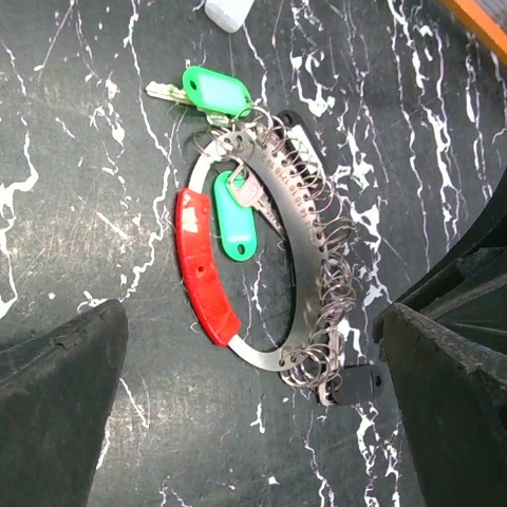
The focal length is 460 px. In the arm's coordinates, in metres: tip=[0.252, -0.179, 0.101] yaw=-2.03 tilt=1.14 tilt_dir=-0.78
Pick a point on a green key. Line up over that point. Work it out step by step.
Green key: pixel (237, 216)
Going straight down, the gripper lands at: (153, 318)
Gap right in the image ~ 0.043 m
Gap up in the image ~ 0.056 m
Image right, in the arm's axes = (cos(yaw), sin(yaw)) = (cos(-2.03), sin(-2.03)) = (-0.443, -0.896)
Image up, in the arm's axes = (-sin(yaw), cos(yaw)) = (0.896, -0.443)
Move = gap right * image right + gap up * image up = 0.043 * (-0.443, -0.896) + 0.056 * (0.896, -0.443) = (0.031, -0.063) m
Target = tip + move = (0.252, -0.179) + (0.031, -0.063) = (0.283, -0.242) m
Length of the move = sqrt(0.031**2 + (-0.063)**2) = 0.070 m
Already lined up (within 0.02 m)? 0.070 >= 0.02, so no
